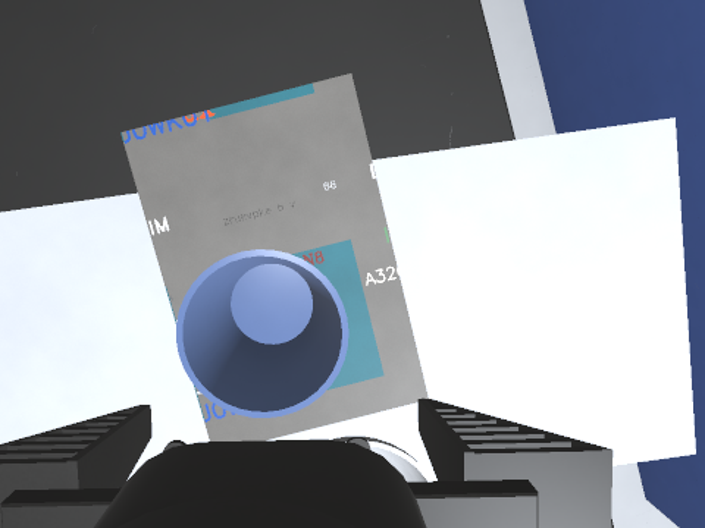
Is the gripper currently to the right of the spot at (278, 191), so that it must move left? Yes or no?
yes
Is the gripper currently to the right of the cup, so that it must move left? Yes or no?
yes
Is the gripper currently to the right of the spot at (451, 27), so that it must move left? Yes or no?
no
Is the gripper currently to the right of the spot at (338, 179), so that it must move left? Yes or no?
no
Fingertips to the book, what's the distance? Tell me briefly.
Something like 18.2 centimeters.
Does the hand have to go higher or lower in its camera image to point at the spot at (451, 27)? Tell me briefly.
Needs to go up.
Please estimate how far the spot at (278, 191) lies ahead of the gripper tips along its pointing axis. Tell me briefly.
I'd say 16.9 centimeters.
